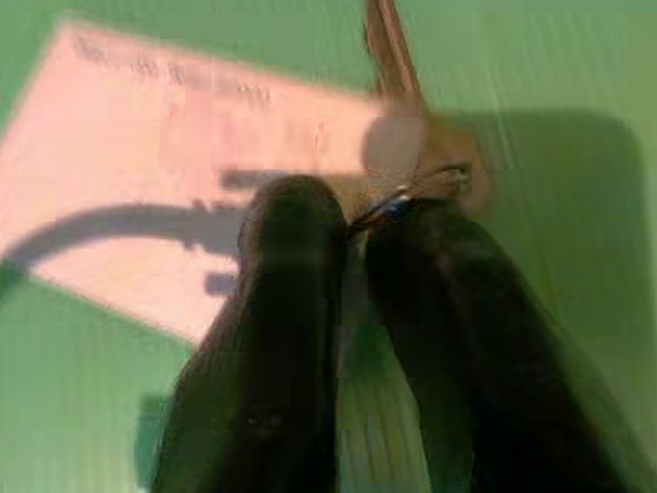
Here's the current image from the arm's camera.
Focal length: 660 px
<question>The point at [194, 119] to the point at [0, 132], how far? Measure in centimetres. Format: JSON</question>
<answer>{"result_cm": 4.2}</answer>
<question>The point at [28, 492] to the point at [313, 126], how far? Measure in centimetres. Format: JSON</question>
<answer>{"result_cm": 8.2}</answer>
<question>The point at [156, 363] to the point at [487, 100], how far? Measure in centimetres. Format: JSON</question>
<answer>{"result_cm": 7.7}</answer>
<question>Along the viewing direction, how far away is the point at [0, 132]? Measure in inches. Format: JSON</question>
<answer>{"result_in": 5.2}</answer>
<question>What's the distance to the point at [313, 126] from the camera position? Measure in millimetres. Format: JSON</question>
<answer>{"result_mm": 120}</answer>
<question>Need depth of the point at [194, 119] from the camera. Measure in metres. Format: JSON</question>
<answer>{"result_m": 0.125}</answer>
